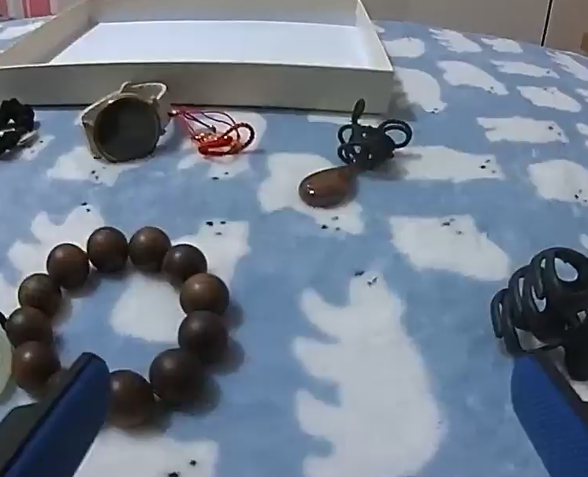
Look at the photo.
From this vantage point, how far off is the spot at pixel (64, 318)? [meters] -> 0.180 m.
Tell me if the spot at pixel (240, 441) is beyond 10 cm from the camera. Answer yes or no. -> Yes.
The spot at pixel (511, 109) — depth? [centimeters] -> 35.7 cm.
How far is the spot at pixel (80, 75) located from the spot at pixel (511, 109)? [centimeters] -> 33.6 cm.
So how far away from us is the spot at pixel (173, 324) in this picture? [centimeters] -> 18.3 cm.
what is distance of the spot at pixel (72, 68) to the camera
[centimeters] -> 31.0 cm.
